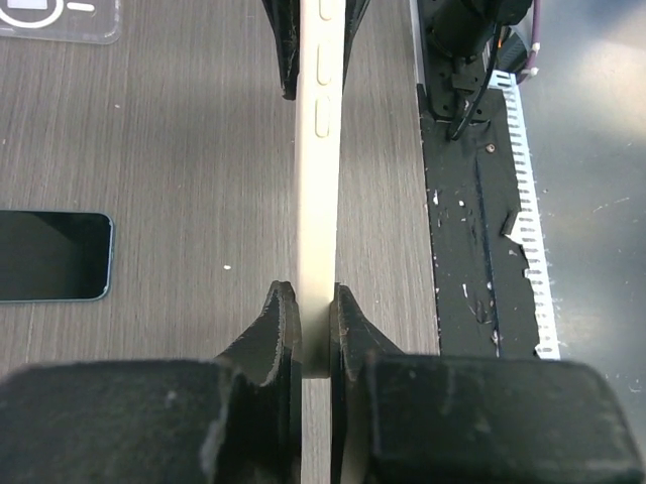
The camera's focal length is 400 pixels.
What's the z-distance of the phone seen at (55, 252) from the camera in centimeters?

I'd say 30.1 centimeters.

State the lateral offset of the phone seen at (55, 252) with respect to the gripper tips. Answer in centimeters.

Just about 20.2 centimeters to the left.

